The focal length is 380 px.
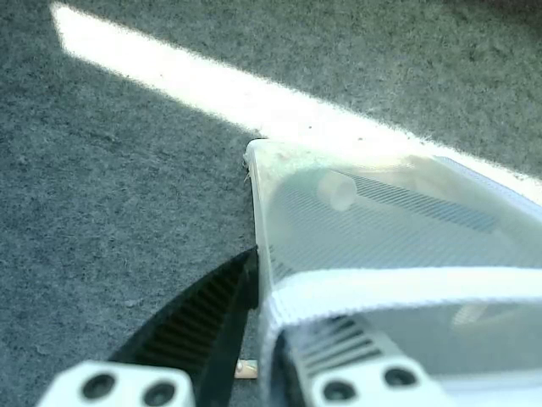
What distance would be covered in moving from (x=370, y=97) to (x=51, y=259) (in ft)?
0.84

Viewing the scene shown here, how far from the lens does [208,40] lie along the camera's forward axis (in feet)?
0.92

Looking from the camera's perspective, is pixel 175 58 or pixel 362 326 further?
pixel 175 58

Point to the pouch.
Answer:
(381, 220)

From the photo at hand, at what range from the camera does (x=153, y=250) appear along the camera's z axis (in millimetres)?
270

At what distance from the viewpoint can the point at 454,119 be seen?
29.9 cm

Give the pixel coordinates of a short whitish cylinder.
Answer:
(339, 189)

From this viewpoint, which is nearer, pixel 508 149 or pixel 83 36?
pixel 83 36

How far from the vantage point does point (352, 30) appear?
0.958 ft

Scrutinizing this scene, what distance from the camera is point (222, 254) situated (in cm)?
27.6

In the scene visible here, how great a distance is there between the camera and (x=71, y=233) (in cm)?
26.4

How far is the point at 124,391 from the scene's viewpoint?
7.3 cm

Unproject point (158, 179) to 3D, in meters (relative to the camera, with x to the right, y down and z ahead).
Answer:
(-0.080, -0.016, 0.273)

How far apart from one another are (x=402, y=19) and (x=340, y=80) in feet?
0.23

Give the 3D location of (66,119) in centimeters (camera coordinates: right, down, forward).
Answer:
(-14.2, -5.7, 26.7)

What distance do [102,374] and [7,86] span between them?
264 millimetres

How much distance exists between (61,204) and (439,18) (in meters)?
0.31

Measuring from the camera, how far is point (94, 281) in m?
0.27

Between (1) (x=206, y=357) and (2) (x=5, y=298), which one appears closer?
(1) (x=206, y=357)
